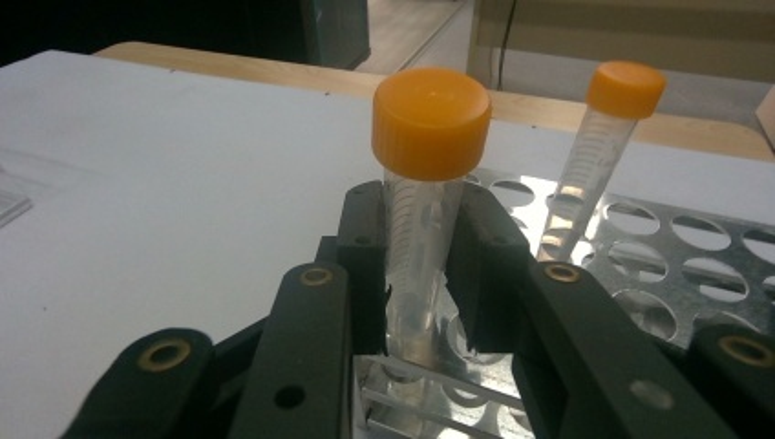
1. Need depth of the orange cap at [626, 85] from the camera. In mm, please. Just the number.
119
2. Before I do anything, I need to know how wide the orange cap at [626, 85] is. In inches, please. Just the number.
0.8
